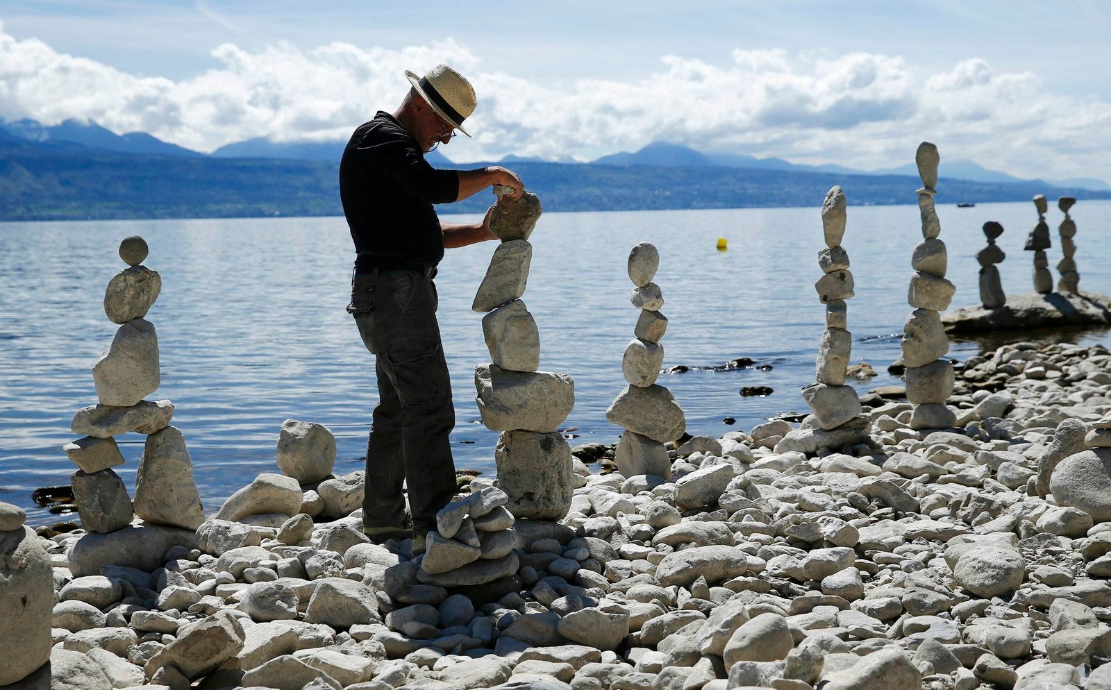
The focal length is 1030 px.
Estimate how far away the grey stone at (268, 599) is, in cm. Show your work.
Edges: (239, 602), (298, 602)
Physical span ≈ 32.4 cm
Apparent span = 298 - 239 = 59 px
Depth = focal length * physical span / apparent span = 1030 * 32.4 / 59 = 565.6 cm
